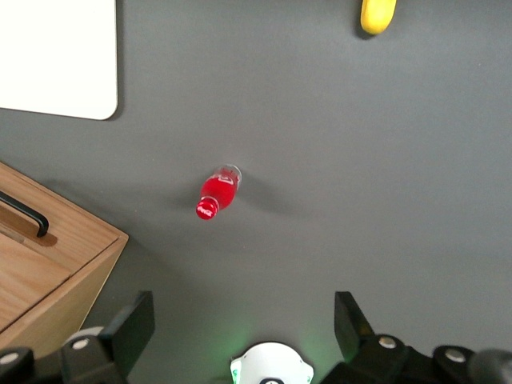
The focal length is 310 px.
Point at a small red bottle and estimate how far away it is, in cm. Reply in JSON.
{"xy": [219, 190], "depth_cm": 46.2}
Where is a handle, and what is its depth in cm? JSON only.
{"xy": [11, 202], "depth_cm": 48.6}
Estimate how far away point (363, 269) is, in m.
0.646
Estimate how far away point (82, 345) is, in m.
0.104
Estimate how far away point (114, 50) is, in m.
0.537
